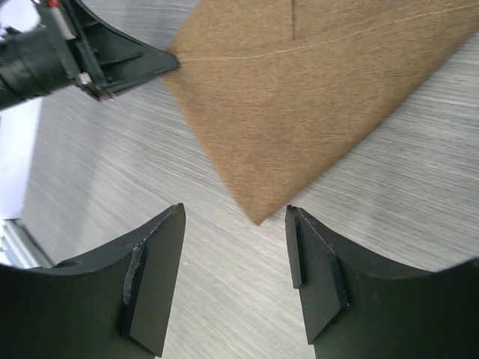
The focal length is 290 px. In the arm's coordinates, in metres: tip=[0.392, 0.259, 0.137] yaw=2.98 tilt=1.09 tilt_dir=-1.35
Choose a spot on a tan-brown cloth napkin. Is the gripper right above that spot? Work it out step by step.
Tan-brown cloth napkin: at (283, 82)
Going straight down, the gripper lands at: (318, 211)
Gap right in the image: about -0.024 m
Gap up in the image: about 0.113 m
Image right, in the arm's axes = (cos(yaw), sin(yaw)) = (cos(2.98), sin(2.98)) = (-0.987, 0.161)
Image up, in the arm's axes = (-sin(yaw), cos(yaw)) = (-0.161, -0.987)
Move = gap right * image right + gap up * image up = -0.024 * (-0.987, 0.161) + 0.113 * (-0.161, -0.987) = (0.005, -0.115) m
Goal = tip + move = (0.392, 0.259) + (0.005, -0.115) = (0.397, 0.144) m
Distance to move = sqrt(0.005^2 + (-0.115)^2) = 0.115 m
Lined up (within 0.02 m)? 0.115 >= 0.02, so no
